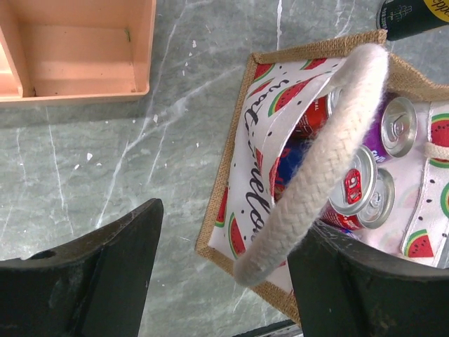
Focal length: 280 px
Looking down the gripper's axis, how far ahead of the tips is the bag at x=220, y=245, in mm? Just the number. 40
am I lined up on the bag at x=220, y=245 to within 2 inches No
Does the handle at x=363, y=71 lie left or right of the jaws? right
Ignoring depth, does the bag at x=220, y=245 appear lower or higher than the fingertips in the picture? Lower
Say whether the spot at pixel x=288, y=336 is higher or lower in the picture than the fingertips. Lower
